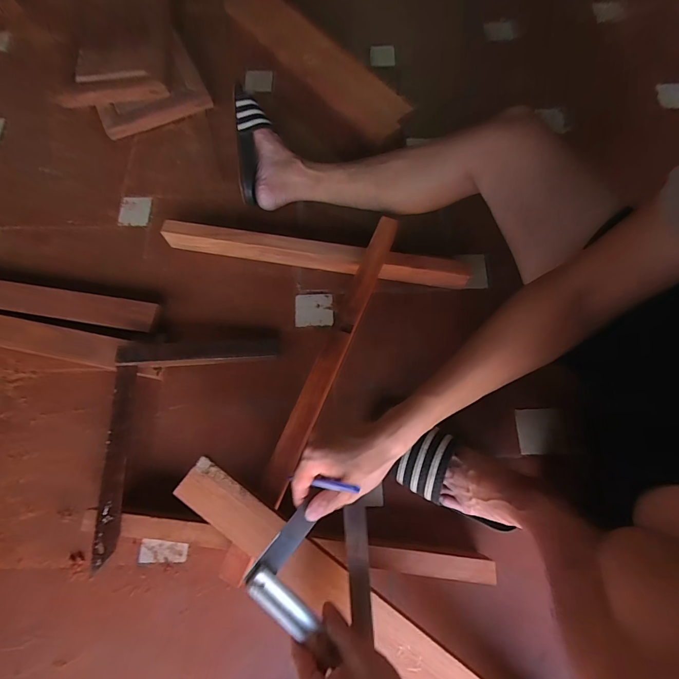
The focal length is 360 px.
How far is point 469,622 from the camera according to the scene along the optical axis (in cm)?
51.3

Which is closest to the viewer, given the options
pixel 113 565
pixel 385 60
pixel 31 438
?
pixel 113 565

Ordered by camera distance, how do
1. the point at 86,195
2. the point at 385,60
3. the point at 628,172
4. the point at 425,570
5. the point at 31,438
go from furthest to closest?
1. the point at 628,172
2. the point at 385,60
3. the point at 86,195
4. the point at 31,438
5. the point at 425,570

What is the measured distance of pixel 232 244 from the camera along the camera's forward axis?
671 millimetres

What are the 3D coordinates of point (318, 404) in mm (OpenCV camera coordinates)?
(-31, 94, 515)

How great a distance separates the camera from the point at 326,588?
1.409ft

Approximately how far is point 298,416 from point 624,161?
1.186 m

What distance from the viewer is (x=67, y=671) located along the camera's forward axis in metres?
0.494

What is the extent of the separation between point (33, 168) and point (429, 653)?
1.149 m

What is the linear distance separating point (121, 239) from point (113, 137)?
0.875ft

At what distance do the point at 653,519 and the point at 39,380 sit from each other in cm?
83.4

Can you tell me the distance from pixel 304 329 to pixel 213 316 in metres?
0.172

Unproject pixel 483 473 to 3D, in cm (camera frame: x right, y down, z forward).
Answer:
(19.3, 17.9, 48.0)

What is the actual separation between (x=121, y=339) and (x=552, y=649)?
81.2cm

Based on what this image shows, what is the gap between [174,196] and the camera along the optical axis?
2.481 ft

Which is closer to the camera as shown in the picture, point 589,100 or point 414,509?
point 414,509

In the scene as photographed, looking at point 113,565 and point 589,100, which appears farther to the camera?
point 589,100

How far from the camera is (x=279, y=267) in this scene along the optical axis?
70.3 centimetres

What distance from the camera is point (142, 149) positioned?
77.1 centimetres

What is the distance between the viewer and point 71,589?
0.525 m

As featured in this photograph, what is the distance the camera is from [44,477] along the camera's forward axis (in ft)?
1.883

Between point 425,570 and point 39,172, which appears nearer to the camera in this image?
point 425,570

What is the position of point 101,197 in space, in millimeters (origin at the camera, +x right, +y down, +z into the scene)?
(-493, -294, 742)
